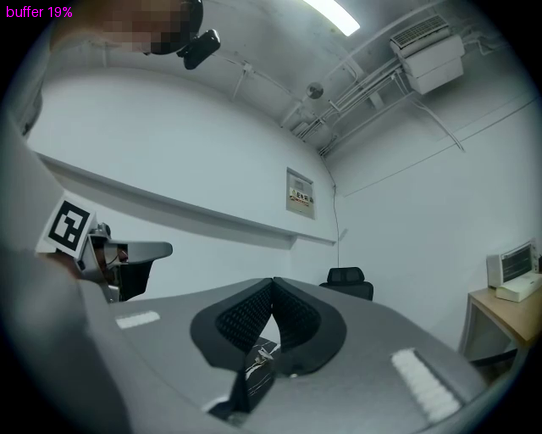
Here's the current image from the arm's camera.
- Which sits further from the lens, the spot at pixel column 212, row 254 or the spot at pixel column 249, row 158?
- the spot at pixel column 249, row 158
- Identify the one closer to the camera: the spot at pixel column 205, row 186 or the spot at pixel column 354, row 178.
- the spot at pixel column 205, row 186
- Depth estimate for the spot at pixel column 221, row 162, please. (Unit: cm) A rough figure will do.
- 95 cm
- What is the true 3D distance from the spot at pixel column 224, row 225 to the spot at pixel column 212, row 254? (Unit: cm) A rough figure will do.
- 25 cm
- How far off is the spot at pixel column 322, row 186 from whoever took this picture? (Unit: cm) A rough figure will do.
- 171 cm
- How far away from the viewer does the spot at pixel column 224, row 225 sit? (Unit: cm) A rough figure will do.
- 99 cm
